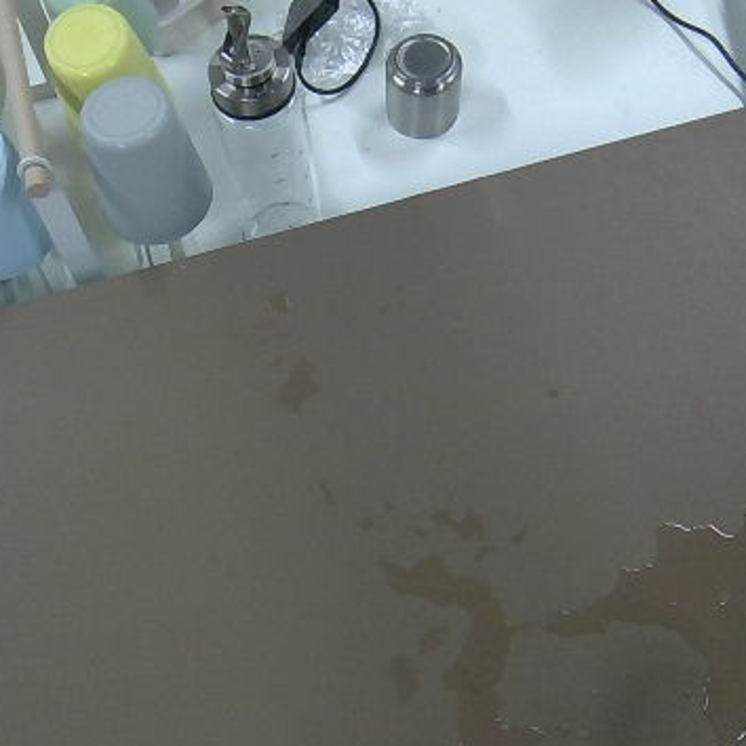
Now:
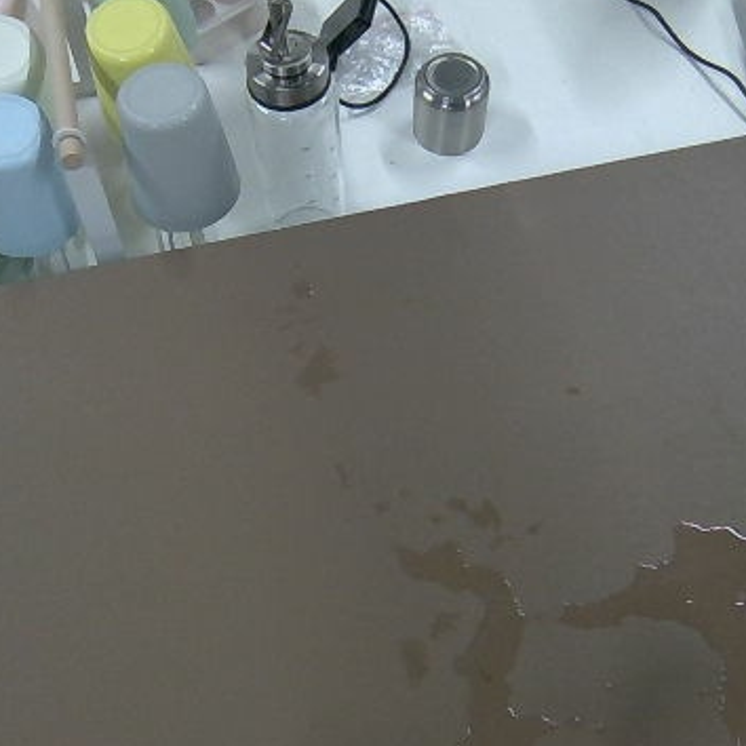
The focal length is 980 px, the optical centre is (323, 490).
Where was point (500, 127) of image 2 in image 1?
[475, 104]
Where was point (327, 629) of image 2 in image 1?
[318, 649]
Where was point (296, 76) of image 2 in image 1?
[260, 85]
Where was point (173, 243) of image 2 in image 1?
[150, 256]
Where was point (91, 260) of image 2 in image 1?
[69, 278]
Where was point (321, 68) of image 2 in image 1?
[286, 71]
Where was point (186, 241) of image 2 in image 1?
[163, 254]
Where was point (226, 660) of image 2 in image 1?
[221, 685]
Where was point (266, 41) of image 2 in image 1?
[227, 50]
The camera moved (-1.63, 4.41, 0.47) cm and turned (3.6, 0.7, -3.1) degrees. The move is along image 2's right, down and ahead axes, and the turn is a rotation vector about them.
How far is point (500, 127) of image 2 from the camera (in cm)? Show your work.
Same point in image 1: (475, 104)
Lens distortion: small
With the camera's turn undone = (475, 104) rotated by (-3.6, -0.7, 3.1) degrees = (478, 182)
Parallax in y = 182 - 127 = 55 px
Pixels from centre = 182 - 490 = -308 px
Depth = (focal length * move down - pixels from centre * move ahead) / parallax = (980 * 4.41 - (-308) * 0.47) / 55 = (4321.8 - (-144.76)) / 55 = 4466.56 / 55 = 81.2 cm
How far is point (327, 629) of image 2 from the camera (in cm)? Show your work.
Same point in image 1: (318, 649)
Lens distortion: small
With the camera's turn undone = (318, 649) rotated by (-3.6, -0.7, 3.1) degrees = (296, 712)
Parallax in y = 712 - 629 = 83 px
Pixels from centre = 712 - 490 = 222 px
Depth = (focal length * move down - pixels from centre * move ahead) / parallax = (980 * 4.41 - 222 * 0.47) / 83 = (4321.8 - 104.34) / 83 = 4217.46 / 83 = 50.8 cm
